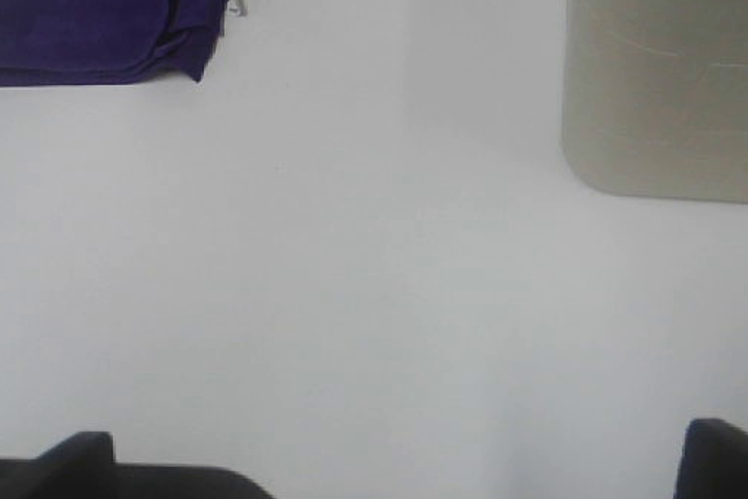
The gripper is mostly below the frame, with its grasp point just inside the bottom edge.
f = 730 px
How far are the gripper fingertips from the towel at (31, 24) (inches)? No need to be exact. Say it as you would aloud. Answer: Seventeen inches
